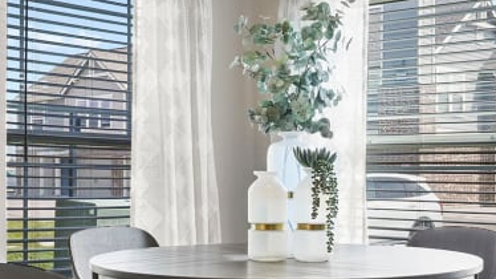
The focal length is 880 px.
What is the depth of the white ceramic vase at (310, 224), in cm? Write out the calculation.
Endpoints: (308, 172), (308, 262)
Physical span ≈ 27.6 cm
Span in pixels = 262 - 172 = 90 px
Distance from the camera = focal length × physical span / span in pixels = 880 × 27.6 / 90 = 269.9 cm
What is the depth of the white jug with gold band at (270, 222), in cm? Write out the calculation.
Endpoints: (268, 171), (268, 262)
Physical span ≈ 27.9 cm
Span in pixels = 262 - 171 = 91 px
Distance from the camera = focal length × physical span / span in pixels = 880 × 27.9 / 91 = 269.8 cm
